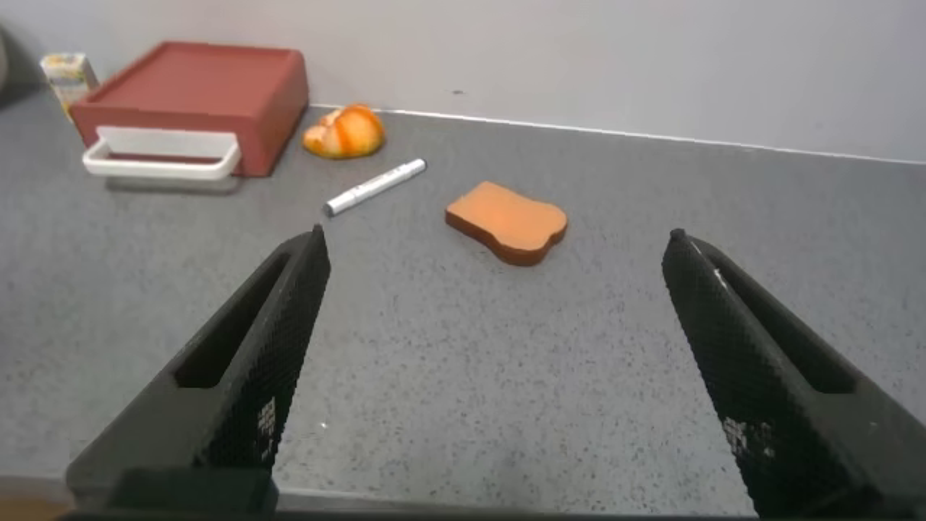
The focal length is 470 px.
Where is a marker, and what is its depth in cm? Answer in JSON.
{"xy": [402, 172], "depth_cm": 56.3}
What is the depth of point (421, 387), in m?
0.36
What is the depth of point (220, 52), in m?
0.64
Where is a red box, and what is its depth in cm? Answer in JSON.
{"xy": [207, 87], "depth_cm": 55.3}
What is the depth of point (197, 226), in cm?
48.3
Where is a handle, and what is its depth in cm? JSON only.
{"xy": [149, 142], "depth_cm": 51.4}
